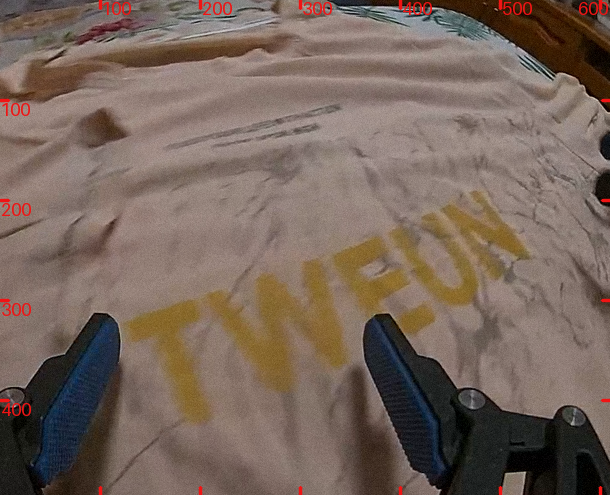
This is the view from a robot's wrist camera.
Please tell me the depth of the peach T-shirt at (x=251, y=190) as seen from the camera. 18.0 cm
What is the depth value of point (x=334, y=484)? 11.3 cm
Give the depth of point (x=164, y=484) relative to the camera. 10.3 cm
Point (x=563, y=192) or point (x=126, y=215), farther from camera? point (x=563, y=192)
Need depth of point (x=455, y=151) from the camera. 22.0 cm
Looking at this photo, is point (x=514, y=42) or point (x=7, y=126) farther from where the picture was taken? point (x=514, y=42)
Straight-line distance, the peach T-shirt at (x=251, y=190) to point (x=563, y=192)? 20.1 cm
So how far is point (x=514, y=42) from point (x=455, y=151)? 134.5 cm
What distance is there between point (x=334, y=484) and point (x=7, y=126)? 25.6 cm
